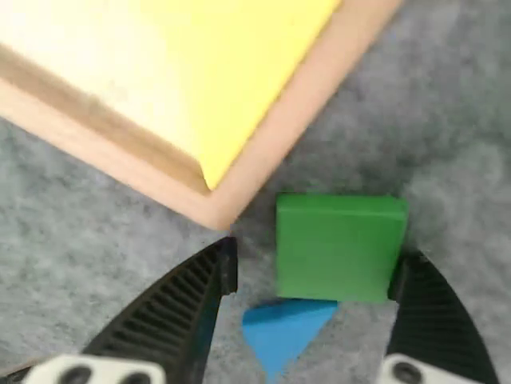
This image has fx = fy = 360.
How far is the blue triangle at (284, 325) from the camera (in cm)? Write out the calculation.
True span ~ 2.1 cm
Edge pixels: (263, 306), (306, 346)
Span in pixels = sqrt((306 - 263)**2 + (346 - 306)**2) = 59 px
Depth = focal length * true span / span in pixels = 360 * 2.1 / 59 = 12.8 cm
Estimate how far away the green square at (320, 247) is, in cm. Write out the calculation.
True span ~ 3.5 cm
Edge pixels: (277, 246), (399, 249)
Span in pixels = sqrt((399 - 277)**2 + (249 - 246)**2) = 122 px
Depth = focal length * true span / span in pixels = 360 * 3.5 / 122 = 10.3 cm
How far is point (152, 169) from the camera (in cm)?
9.7
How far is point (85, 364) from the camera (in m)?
0.072
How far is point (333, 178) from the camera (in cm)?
10.4
